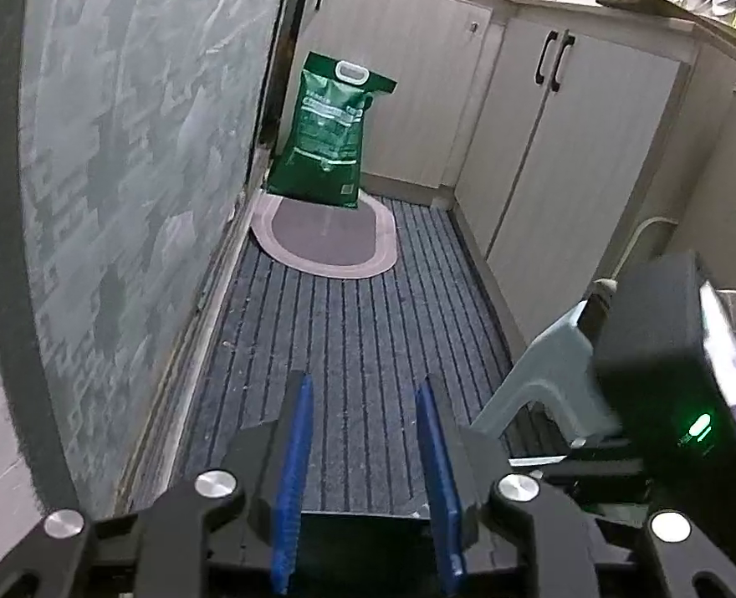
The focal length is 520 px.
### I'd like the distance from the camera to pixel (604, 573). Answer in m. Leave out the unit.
0.067

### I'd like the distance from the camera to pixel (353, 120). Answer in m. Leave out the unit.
1.399

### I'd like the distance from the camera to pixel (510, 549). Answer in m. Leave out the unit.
0.073

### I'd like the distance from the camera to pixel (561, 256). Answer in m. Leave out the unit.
0.898

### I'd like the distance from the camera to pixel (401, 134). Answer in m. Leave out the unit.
1.514

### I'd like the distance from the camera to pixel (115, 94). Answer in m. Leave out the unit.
0.265

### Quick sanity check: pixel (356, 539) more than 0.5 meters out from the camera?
No.

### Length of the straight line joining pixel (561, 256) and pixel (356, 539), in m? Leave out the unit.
0.695

